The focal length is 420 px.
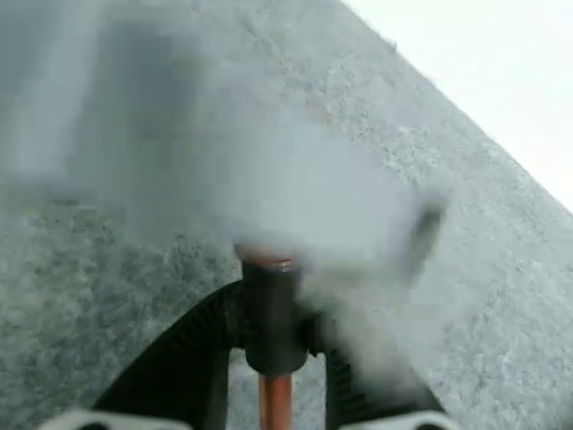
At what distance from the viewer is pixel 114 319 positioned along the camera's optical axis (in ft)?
0.56

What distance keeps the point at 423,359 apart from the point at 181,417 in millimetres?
173

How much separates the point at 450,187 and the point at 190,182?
20.9 cm

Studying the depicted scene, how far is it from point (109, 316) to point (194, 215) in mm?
65

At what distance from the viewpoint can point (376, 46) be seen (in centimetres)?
43.0

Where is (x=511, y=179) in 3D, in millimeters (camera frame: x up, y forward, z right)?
(32, 379, 206)

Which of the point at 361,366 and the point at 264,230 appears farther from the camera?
the point at 264,230

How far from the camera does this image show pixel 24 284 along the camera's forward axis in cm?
16.7

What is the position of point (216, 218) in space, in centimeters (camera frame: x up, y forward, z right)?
(-0.2, 22.1, -3.6)

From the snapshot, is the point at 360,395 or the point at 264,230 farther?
the point at 264,230

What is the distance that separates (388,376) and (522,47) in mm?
387

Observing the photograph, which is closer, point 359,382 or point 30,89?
point 359,382

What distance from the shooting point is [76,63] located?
24.2cm

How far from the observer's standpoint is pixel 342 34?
41.2 cm

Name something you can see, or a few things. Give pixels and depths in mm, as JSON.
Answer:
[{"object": "sleeved bolt", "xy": [270, 307], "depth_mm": 109}]

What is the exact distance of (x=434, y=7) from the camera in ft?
1.33

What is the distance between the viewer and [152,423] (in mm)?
75

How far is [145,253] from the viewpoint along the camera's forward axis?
0.636ft
